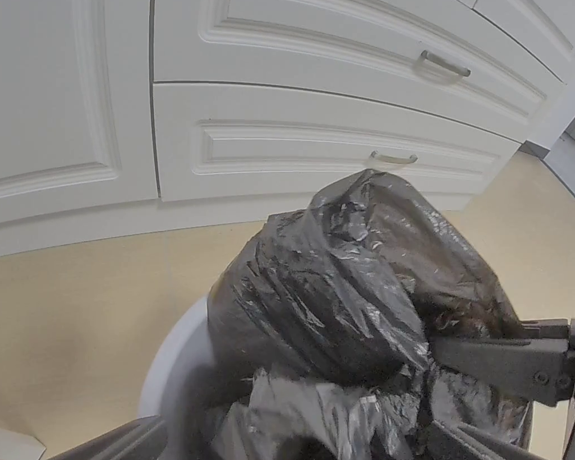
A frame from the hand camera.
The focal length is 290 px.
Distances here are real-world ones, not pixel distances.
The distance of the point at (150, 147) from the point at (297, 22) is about 23.6 centimeters.
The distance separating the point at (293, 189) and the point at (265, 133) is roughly 13.0 centimeters.
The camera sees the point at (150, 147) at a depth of 36.4 centimeters.
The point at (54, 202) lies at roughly 35.4 centimeters from the camera.
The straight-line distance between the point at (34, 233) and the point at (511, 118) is 93.2 centimeters.
